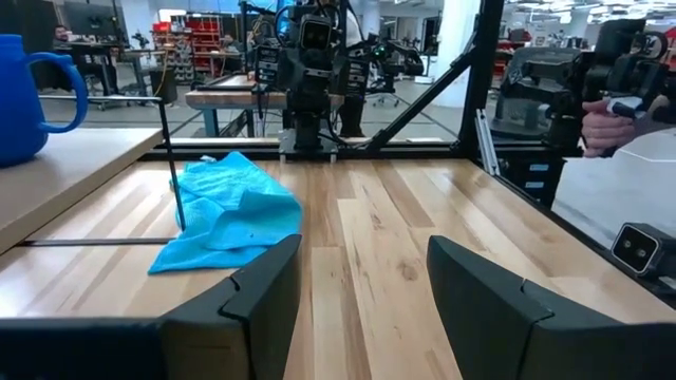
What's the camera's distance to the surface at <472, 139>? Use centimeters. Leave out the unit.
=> 76.1
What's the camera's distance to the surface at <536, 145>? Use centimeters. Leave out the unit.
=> 80.4
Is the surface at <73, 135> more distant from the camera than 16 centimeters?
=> Yes
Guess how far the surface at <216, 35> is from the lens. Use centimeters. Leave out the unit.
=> 457.7
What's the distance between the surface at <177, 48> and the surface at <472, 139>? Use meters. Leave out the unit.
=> 4.903
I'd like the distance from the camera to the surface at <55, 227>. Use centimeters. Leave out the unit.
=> 45.7
